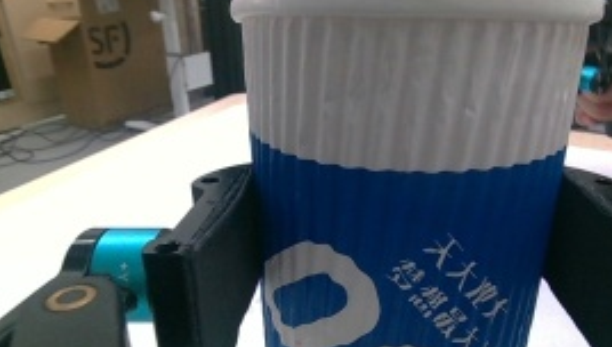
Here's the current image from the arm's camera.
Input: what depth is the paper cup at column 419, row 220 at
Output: 7.4 centimetres.
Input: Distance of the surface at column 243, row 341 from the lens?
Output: 26.3 centimetres.
